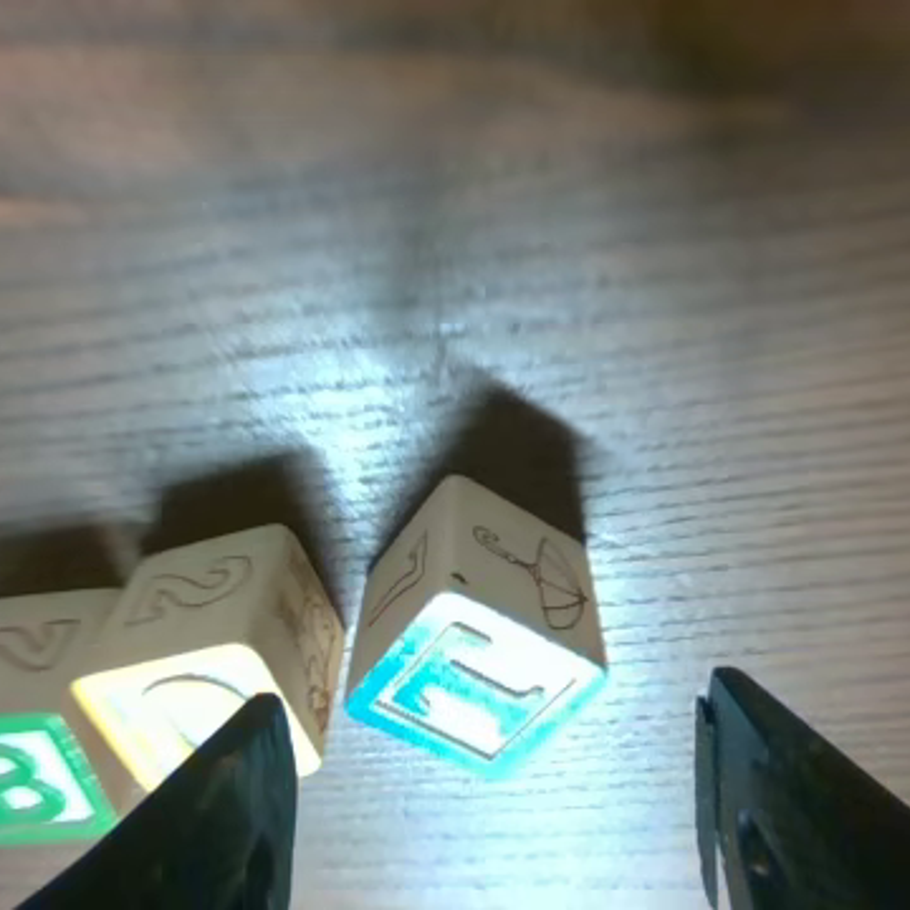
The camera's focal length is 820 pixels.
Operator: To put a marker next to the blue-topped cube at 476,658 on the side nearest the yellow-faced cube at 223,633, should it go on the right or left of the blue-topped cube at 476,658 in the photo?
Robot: Left
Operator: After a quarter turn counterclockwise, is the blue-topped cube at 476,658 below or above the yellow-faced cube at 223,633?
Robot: Above
